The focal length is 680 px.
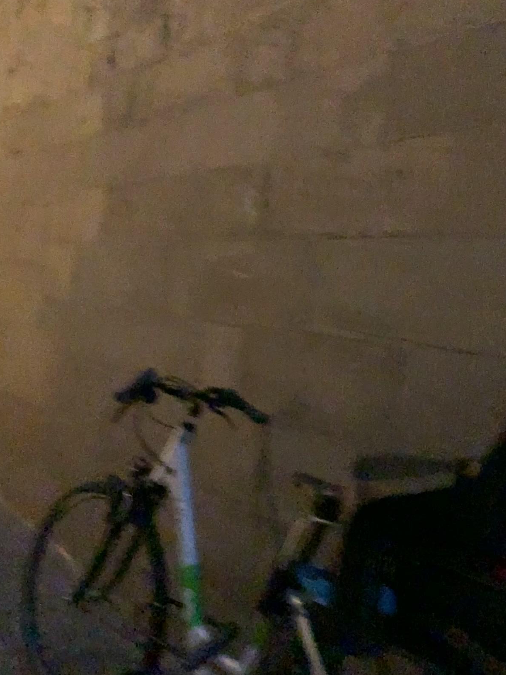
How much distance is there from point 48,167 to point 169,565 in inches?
91.1

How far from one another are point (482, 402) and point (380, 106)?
35.4 inches

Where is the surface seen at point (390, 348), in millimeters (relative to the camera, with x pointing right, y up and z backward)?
(371, -30, -1843)

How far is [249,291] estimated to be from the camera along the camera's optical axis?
7.66ft

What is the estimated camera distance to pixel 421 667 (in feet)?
5.71

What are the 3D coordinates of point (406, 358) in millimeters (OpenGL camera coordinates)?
(404, -55, -1798)

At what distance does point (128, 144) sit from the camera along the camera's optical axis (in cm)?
306

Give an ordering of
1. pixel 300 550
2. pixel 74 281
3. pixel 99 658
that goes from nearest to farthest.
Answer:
pixel 300 550 → pixel 99 658 → pixel 74 281

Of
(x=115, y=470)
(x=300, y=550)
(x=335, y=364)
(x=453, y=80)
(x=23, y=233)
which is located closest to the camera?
(x=300, y=550)

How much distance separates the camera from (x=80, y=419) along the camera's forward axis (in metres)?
3.18

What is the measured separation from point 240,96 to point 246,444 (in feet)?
4.09

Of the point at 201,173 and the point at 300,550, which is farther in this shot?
the point at 201,173

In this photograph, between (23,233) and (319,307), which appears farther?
(23,233)

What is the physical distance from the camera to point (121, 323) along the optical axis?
296cm

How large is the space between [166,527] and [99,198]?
1573 millimetres

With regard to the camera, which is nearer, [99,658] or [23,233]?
[99,658]

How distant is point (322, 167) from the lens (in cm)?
210

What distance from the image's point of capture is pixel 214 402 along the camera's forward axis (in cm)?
222

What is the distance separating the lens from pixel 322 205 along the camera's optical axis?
2.09m

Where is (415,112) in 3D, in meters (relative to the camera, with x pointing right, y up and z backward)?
(0.45, 0.62, -1.84)

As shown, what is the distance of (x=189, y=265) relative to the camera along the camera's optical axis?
2617 mm

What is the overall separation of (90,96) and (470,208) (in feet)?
7.82

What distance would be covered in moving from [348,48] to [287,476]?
4.34ft
